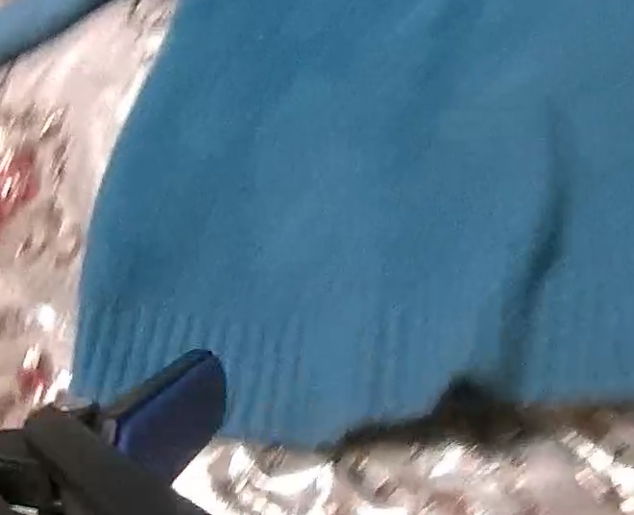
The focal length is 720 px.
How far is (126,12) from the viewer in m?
0.449

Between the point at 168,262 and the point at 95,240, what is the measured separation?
0.035m

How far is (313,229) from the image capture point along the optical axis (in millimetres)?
293

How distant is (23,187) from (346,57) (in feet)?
0.668

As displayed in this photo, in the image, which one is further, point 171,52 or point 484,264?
point 171,52

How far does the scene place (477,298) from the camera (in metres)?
0.224

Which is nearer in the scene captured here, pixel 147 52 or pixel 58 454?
pixel 58 454

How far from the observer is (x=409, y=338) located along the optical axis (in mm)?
239

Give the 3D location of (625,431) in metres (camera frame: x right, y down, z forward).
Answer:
(0.096, 0.058, 0.208)

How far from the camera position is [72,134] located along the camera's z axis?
15.62 inches

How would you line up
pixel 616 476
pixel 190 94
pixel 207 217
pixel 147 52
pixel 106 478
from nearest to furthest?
pixel 106 478 → pixel 616 476 → pixel 207 217 → pixel 190 94 → pixel 147 52

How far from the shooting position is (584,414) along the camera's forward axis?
0.216 meters

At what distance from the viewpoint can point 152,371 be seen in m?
0.276

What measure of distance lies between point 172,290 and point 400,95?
5.25 inches

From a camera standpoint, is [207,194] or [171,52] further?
[171,52]

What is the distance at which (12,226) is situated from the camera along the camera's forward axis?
0.380 metres

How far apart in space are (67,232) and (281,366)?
155 mm

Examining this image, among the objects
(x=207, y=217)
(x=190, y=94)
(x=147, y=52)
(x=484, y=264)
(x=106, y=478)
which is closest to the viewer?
(x=106, y=478)

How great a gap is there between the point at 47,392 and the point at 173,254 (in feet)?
0.281

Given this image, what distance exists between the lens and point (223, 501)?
0.813 feet

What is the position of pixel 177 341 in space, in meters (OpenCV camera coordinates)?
(-0.057, 0.034, 0.286)

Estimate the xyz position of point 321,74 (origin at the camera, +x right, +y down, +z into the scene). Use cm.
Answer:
(0.1, -9.0, 34.6)

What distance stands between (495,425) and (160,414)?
13.9cm
